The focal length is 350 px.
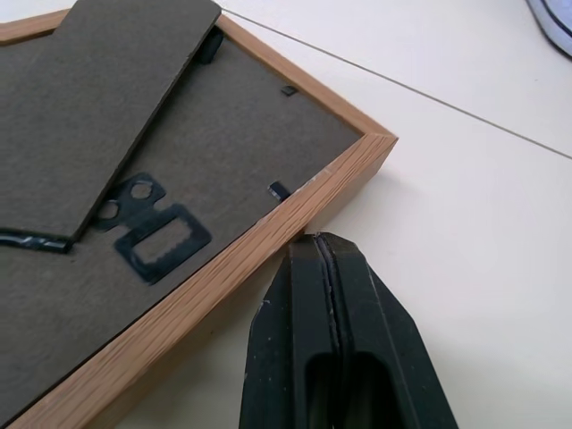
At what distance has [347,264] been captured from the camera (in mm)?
71

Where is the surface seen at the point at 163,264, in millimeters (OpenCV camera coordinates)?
(-29, 12, 88)

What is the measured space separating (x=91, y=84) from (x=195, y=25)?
0.146ft

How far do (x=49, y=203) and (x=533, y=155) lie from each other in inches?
7.91

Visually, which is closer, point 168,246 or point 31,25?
point 168,246

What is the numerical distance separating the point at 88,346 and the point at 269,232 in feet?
0.155

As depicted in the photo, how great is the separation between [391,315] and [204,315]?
40mm

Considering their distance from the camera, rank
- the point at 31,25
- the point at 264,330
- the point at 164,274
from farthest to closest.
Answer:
the point at 31,25 → the point at 164,274 → the point at 264,330

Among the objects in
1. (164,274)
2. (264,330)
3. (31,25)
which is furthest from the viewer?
(31,25)

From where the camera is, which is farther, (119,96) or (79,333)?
(119,96)

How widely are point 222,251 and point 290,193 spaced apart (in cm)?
2.8

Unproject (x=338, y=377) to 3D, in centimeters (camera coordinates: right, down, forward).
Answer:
(1.0, 2.7, 5.9)

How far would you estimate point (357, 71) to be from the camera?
0.183 m

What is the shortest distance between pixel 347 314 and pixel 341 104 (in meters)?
0.085

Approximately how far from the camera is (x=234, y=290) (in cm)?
8.3

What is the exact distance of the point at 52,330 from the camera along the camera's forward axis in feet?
0.245

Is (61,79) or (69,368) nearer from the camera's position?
(69,368)

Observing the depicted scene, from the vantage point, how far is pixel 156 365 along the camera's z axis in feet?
0.240

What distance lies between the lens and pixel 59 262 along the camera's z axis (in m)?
0.085

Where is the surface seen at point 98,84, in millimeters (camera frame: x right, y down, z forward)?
(-58, -41, 110)

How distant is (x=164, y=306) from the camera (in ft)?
0.258

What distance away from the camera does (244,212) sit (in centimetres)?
10.0

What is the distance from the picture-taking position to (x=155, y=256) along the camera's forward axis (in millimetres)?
89
